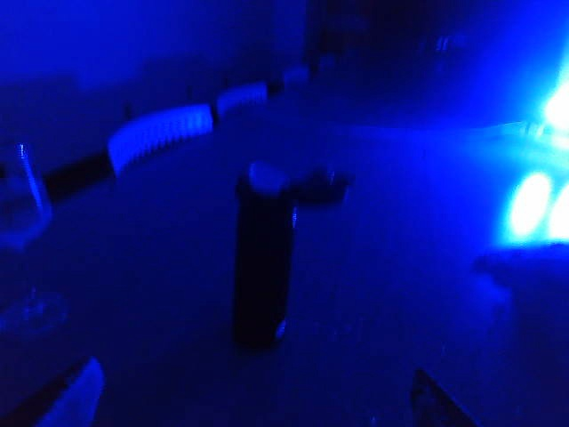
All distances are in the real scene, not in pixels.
The distance of the spot at (190, 135) from the spot at (446, 128) is about 97.0 cm.
Relative to the camera, the spot at (300, 363) sits at a depth of 47.8 cm.
In camera coordinates, the spot at (260, 295) has a depth of 45.4 cm.
Looking at the spot at (446, 128) and the spot at (190, 135), the camera sits closer to the spot at (190, 135).
